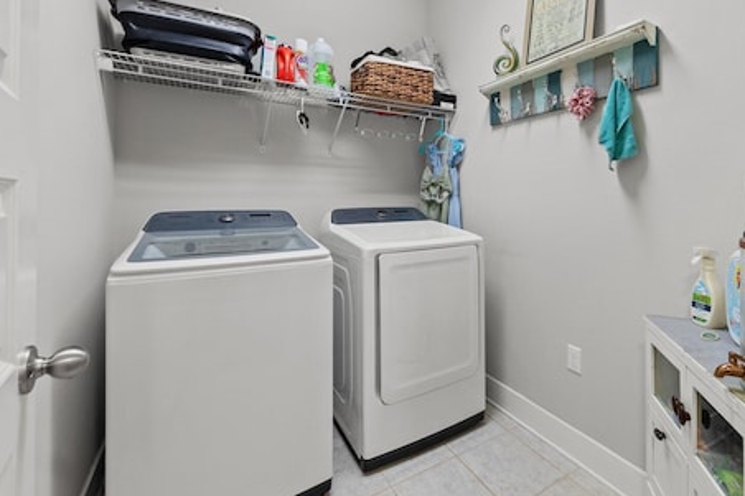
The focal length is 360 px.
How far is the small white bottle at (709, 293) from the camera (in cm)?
114.3
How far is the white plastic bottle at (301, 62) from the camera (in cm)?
188.7
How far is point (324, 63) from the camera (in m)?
1.985
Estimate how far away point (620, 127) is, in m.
1.404
